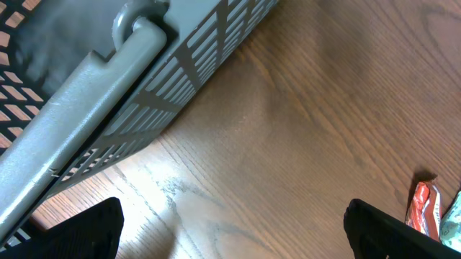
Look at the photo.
[request] Where along the depth axis is the gray basket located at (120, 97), counting from the camera?
A: 6.6 centimeters
B: 10.6 centimeters
C: 17.1 centimeters
D: 4.1 centimeters
[reply] B
[request] How much should the claw move across and up or down to aim at the gray basket?
A: right 5.0 centimeters; up 3.9 centimeters
B: right 5.0 centimeters; down 3.9 centimeters
C: left 5.0 centimeters; down 3.9 centimeters
D: left 5.0 centimeters; up 3.9 centimeters
[reply] D
